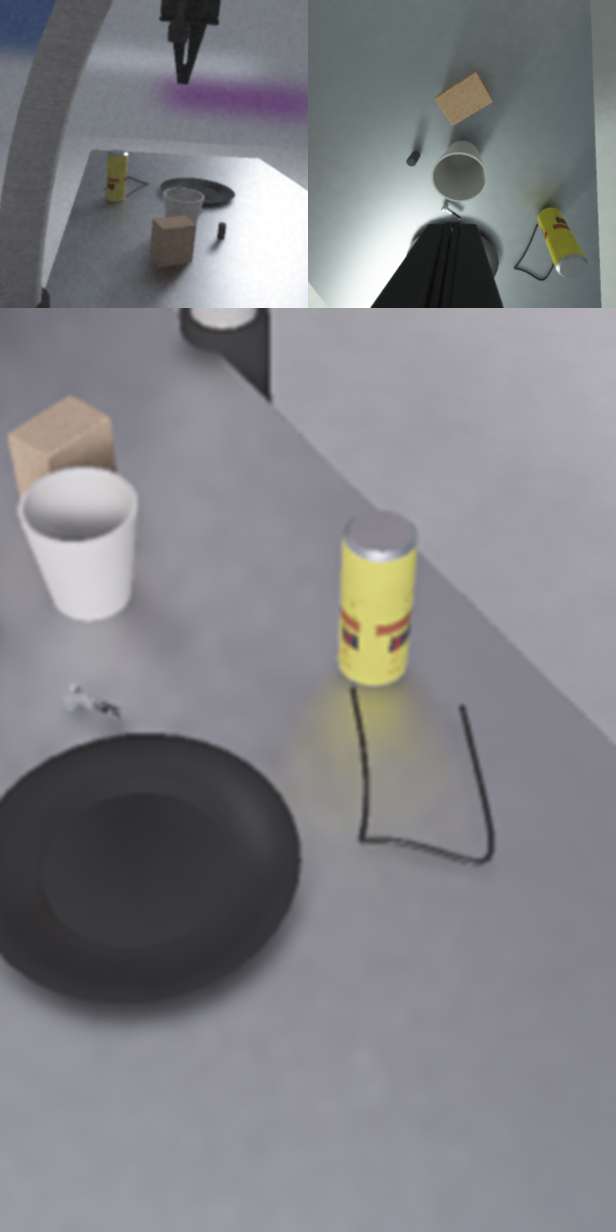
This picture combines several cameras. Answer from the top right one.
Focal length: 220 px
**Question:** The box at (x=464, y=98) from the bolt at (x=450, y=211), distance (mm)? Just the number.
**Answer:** 258

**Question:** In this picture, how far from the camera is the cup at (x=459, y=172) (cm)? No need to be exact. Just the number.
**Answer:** 43

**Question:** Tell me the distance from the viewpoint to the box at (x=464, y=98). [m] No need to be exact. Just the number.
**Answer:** 0.32

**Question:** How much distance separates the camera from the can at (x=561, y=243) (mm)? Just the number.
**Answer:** 376

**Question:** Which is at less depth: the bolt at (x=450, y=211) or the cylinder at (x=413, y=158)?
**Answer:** cylinder

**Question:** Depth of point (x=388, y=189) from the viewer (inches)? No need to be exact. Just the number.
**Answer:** 19

